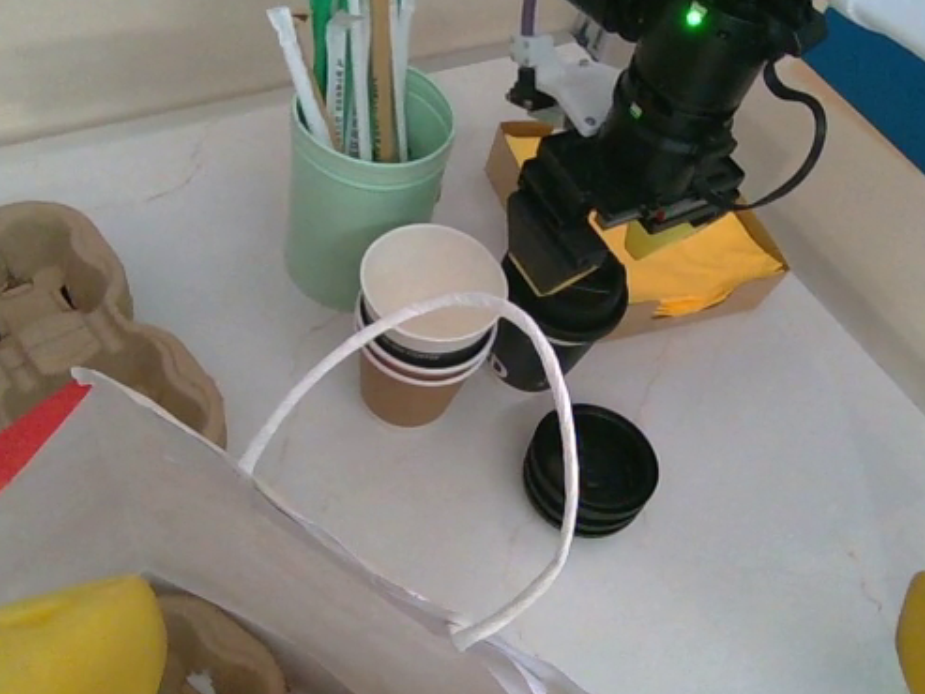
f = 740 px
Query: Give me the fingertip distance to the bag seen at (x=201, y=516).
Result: Around 24.2cm to the bag seen at (x=201, y=516).
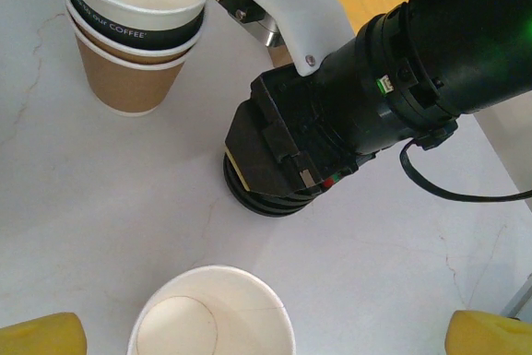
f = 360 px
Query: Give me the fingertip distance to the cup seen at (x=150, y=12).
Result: Around 17.1cm to the cup seen at (x=150, y=12).
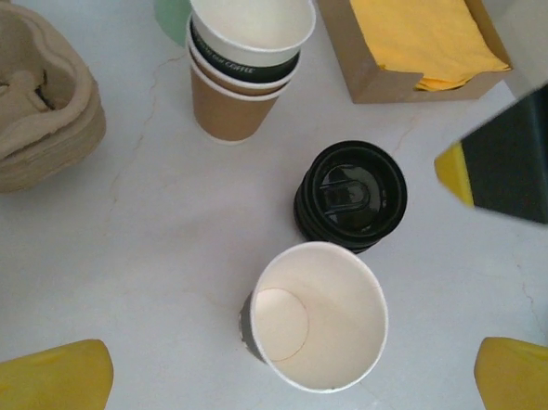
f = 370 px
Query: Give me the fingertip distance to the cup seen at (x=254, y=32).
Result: Around 22.5cm to the cup seen at (x=254, y=32).
